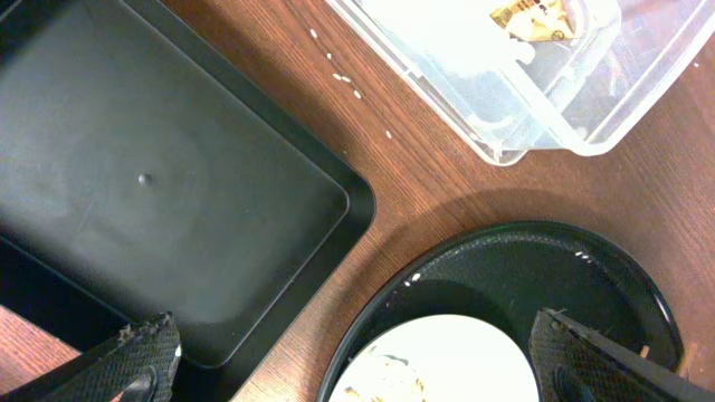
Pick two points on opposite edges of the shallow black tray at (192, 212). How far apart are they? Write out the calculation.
Real size ≈ 19.2 cm
Edge pixels: (25, 316), (229, 63)
Size in the image = √((229 − 25)² + (316 − 63)²) = 325 px
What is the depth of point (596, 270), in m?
0.34
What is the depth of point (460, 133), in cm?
30.0
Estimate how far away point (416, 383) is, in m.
0.29
